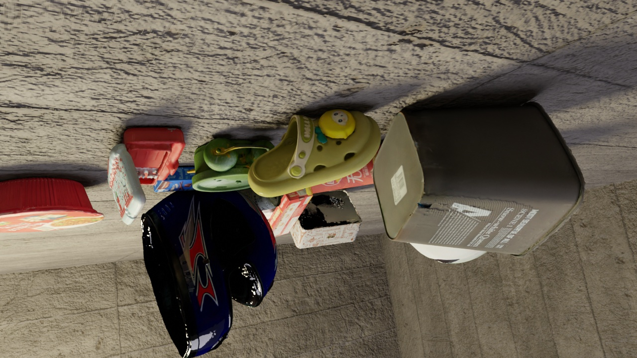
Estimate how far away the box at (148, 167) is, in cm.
63.5
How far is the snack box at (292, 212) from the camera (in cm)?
110.4
